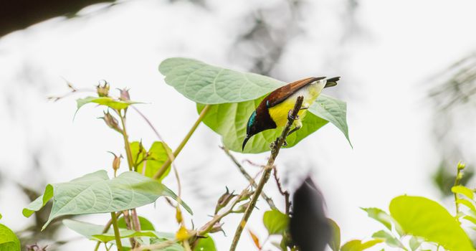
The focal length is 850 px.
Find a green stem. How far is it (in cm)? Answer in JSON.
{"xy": [183, 143], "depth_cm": 76.5}
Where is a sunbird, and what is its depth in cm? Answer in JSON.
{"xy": [285, 103], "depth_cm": 72.9}
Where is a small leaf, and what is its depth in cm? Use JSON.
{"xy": [99, 194], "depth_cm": 62.8}
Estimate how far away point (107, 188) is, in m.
0.640
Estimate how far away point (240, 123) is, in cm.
83.1
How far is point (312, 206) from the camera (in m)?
0.497
